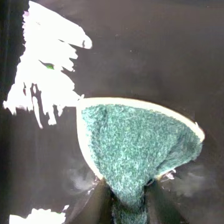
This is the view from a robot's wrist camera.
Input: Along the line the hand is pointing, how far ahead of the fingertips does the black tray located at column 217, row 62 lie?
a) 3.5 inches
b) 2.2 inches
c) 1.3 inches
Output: c)
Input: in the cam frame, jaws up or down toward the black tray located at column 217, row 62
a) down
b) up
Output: b)
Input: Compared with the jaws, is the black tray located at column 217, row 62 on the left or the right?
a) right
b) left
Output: a)
